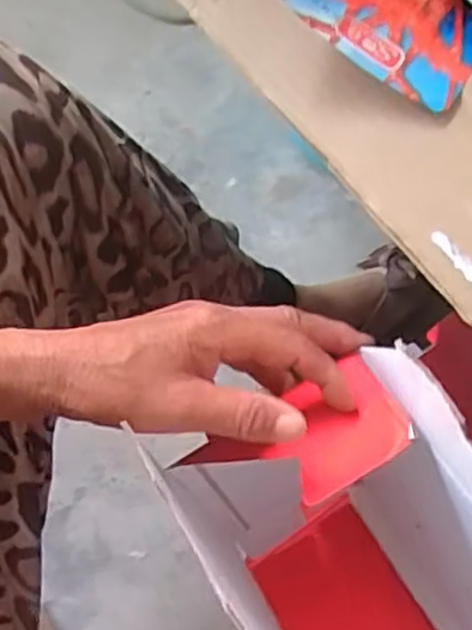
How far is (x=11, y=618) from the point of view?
1.384 ft

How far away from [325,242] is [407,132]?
504 millimetres

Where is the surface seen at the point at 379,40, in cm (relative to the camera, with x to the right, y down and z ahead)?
(7.2, -13.6, 37.3)

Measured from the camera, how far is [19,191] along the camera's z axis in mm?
423

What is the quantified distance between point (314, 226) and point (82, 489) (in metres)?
0.381

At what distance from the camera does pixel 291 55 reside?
37.9cm

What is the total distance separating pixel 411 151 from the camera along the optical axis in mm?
362

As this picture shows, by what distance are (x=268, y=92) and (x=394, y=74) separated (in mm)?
64

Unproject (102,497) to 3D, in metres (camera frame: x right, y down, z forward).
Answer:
(-0.132, 0.184, 0.774)

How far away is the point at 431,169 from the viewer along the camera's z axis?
35.5 centimetres

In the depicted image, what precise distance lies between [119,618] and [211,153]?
551mm

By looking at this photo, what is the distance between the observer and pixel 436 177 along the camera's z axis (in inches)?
13.90

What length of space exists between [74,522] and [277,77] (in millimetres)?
534

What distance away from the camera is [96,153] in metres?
0.462

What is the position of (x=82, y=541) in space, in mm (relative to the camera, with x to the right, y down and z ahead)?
(-150, 224, 759)

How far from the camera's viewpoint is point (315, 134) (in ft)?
1.257

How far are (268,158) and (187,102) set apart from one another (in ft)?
0.525

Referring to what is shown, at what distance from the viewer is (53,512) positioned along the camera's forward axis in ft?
2.546
